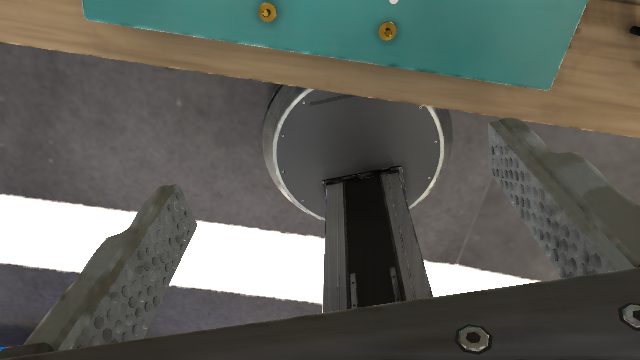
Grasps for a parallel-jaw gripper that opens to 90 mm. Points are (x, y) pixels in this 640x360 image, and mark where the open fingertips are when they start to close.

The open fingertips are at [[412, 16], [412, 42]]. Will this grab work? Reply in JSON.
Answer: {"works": false, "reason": "misses"}

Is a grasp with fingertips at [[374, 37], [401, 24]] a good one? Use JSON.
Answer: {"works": true}

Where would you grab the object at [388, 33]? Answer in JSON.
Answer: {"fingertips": [[373, 40], [402, 21]]}

